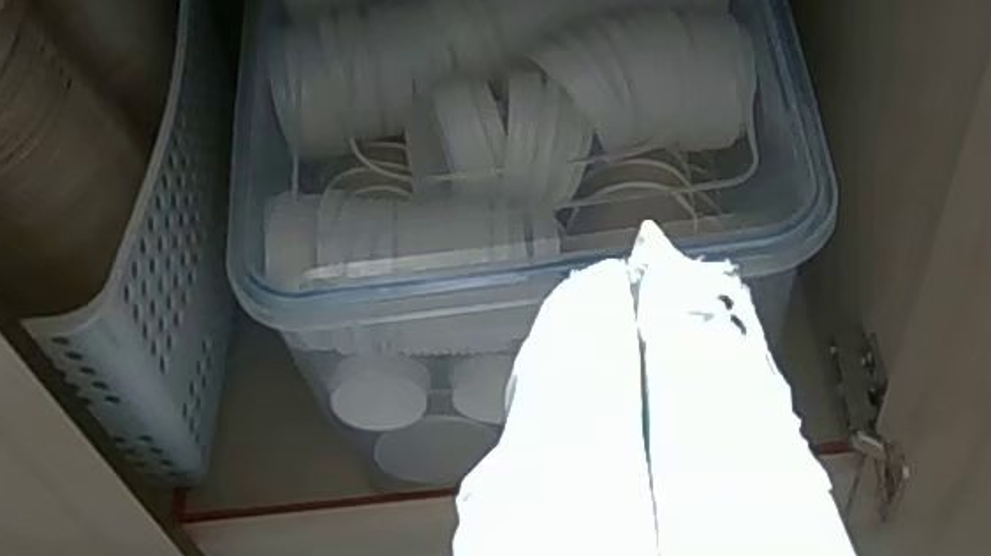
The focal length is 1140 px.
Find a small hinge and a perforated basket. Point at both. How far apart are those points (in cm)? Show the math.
Small hinge: pixel (863, 384), depth ≈ 63.9 cm
Perforated basket: pixel (136, 349), depth ≈ 63.9 cm
Gap across the image ≈ 41.1 cm
Depth gap = 63.9 - 63.9 = 0.0 cm
Total distance = √(gap across the image² + depth gap²) = √(41.1² + 0.0²) = 41.1 cm
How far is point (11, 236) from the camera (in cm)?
60.1
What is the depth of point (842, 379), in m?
0.662
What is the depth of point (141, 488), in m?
0.622
